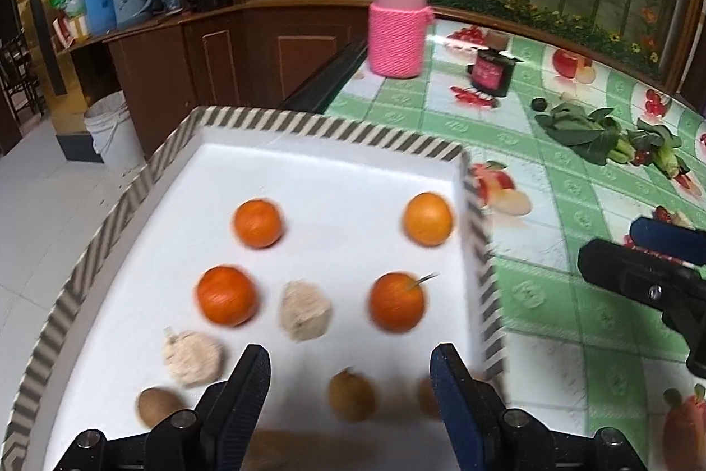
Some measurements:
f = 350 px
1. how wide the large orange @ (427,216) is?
Somewhere near 3 cm.
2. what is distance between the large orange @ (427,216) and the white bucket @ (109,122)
Somewhere around 174 cm.
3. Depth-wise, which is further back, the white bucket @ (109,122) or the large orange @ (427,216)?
The white bucket is the more distant one.
